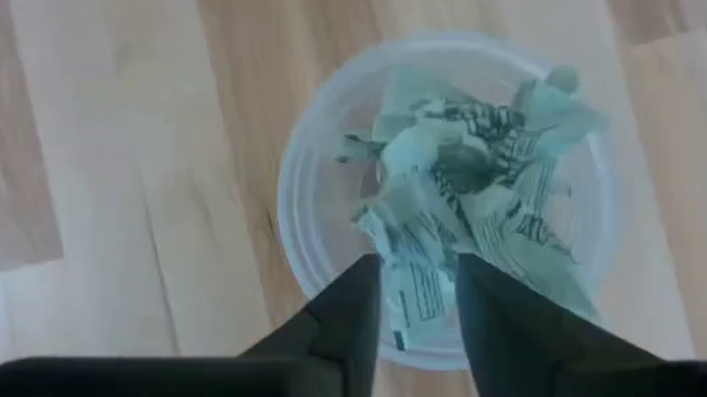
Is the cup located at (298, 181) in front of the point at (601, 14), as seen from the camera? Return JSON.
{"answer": true}
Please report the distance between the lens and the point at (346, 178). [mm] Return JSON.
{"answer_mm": 162}
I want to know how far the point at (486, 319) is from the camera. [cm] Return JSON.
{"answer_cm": 8.2}
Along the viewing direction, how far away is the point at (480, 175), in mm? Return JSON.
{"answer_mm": 131}
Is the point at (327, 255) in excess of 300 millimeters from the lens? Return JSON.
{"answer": false}
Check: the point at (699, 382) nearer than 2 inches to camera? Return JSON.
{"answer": true}
